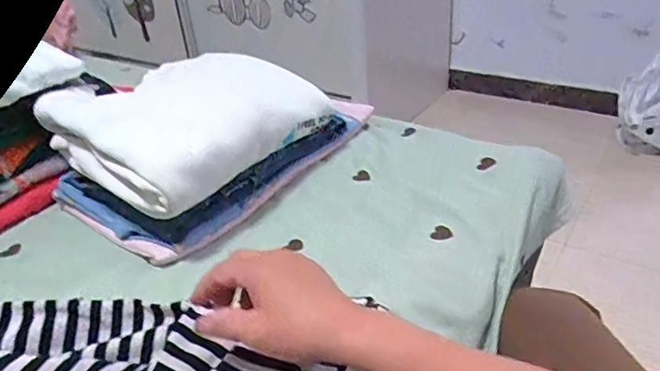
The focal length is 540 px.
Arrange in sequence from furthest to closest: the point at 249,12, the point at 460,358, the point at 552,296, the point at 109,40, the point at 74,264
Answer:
the point at 109,40
the point at 249,12
the point at 74,264
the point at 552,296
the point at 460,358

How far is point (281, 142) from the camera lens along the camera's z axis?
2.071 feet

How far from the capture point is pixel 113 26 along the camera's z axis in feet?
6.513

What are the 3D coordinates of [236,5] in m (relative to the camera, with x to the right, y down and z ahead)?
(-0.299, -0.576, 1.738)

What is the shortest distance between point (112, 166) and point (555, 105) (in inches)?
70.83

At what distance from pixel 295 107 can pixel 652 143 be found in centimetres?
140.0

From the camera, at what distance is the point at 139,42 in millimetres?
1995

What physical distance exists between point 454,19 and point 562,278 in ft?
3.023

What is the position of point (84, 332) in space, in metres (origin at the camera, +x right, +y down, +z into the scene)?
(-0.218, 0.130, 0.480)

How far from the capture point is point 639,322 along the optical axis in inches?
49.77

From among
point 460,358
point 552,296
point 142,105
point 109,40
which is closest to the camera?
point 460,358

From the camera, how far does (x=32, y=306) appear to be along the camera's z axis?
47.7 cm

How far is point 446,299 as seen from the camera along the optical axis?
19.75 inches

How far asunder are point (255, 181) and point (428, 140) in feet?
0.806

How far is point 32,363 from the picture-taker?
42.6 centimetres

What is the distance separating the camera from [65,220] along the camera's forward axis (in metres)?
0.645

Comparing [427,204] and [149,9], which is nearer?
[427,204]

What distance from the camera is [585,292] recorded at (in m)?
1.276

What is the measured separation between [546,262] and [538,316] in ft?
2.574

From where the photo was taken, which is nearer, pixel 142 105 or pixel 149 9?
pixel 142 105

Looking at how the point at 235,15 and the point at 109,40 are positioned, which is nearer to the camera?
the point at 235,15

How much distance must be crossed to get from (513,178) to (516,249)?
0.112 meters

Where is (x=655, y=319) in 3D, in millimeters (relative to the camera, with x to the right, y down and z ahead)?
(758, 311, 1247)
